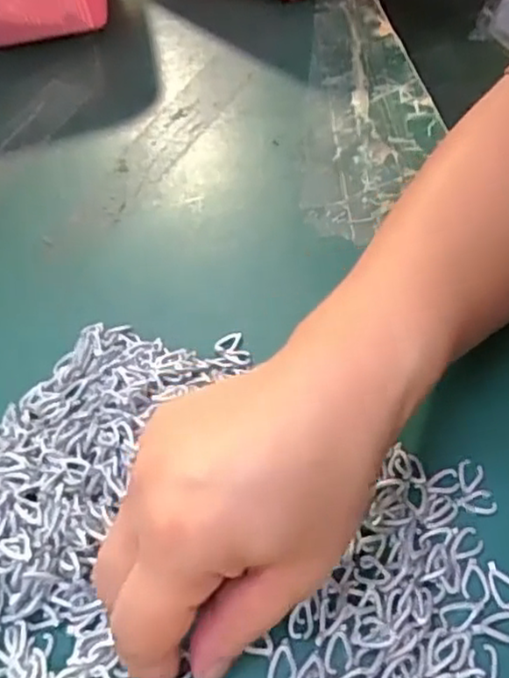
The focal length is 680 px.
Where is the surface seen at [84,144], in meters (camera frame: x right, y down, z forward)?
(-0.115, -0.135, 0.472)

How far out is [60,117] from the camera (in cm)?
49.6

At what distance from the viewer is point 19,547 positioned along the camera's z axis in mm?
277

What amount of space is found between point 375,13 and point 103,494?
18.23 inches

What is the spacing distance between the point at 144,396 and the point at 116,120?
27.1 centimetres

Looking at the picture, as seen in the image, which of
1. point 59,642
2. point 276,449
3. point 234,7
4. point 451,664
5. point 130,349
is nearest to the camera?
point 276,449

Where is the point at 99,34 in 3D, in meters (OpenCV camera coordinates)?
(-0.129, -0.257, 0.568)

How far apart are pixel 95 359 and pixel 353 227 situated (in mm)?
157

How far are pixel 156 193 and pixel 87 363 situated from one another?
5.53 inches

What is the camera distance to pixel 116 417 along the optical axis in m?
0.30

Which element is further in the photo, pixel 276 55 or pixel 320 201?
pixel 276 55

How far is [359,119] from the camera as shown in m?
0.45

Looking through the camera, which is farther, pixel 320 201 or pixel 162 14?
pixel 162 14

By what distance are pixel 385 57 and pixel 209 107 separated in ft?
0.47

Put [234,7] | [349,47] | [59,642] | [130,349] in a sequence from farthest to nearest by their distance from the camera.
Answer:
1. [234,7]
2. [349,47]
3. [130,349]
4. [59,642]

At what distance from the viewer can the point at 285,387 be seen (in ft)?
0.75

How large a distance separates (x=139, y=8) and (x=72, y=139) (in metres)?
0.21

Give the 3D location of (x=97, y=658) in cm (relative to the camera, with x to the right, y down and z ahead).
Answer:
(-5.3, 11.0, 25.2)

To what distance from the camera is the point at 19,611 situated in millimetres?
270

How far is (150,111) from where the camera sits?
498 millimetres

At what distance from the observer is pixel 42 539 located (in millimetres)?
275

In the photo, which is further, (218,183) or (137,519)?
(218,183)

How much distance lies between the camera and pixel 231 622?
229 millimetres
